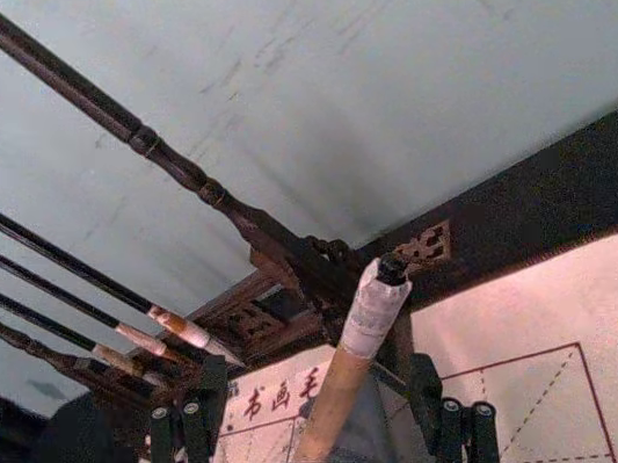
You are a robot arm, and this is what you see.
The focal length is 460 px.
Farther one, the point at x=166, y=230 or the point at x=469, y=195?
The point at x=166, y=230

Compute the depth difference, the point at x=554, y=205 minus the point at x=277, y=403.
-88 mm

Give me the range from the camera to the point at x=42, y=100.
340 mm

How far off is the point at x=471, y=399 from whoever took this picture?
244 mm

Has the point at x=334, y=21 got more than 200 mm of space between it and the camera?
Yep

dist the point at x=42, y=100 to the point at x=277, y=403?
298 mm

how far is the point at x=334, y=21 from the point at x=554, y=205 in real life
173 mm

